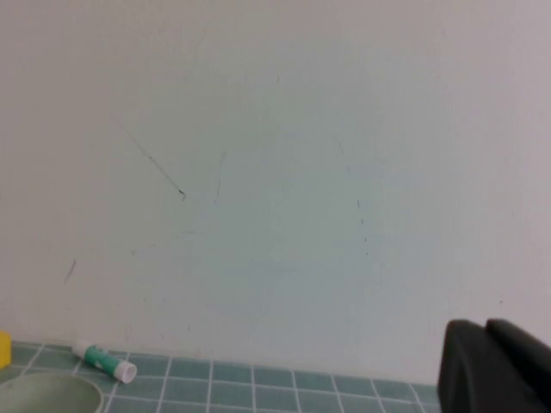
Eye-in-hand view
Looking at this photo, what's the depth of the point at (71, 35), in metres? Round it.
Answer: Somewhere near 0.50 m.
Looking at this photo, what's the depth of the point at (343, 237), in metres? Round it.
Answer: Somewhere near 0.56 m.
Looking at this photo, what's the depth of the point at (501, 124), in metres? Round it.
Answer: Somewhere near 0.54 m.
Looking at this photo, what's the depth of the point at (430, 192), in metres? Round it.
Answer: Somewhere near 0.56 m.
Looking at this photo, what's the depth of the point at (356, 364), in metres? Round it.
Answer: Somewhere near 0.60 m.
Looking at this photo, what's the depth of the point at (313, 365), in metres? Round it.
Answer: Somewhere near 0.60 m.
